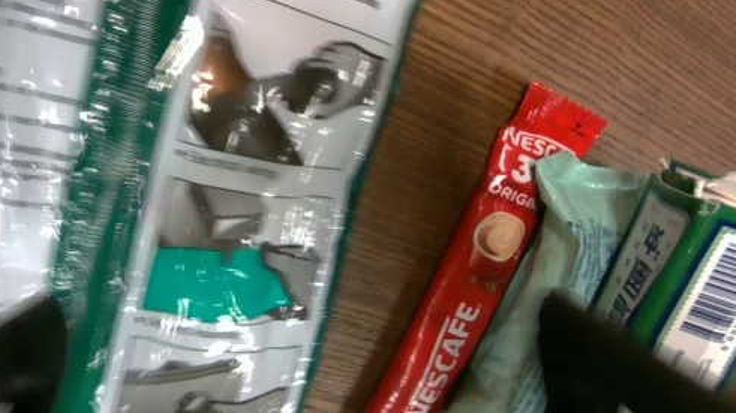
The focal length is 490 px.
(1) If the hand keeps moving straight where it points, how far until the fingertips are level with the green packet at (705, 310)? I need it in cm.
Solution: 1.3
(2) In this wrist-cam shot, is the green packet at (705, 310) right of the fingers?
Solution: Yes
